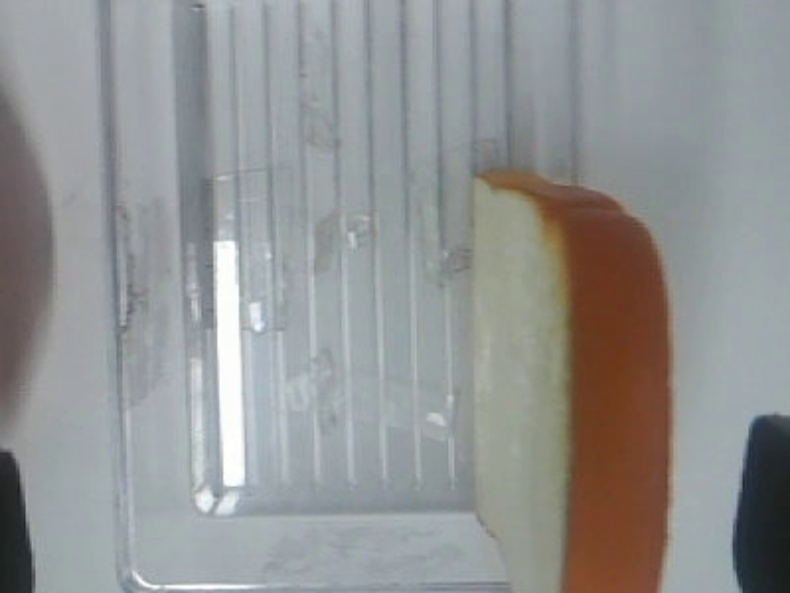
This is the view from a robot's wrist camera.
Operator: the orange-brown crust @ (621, 333) less than 60 mm from the end effector fingertips
Robot: no
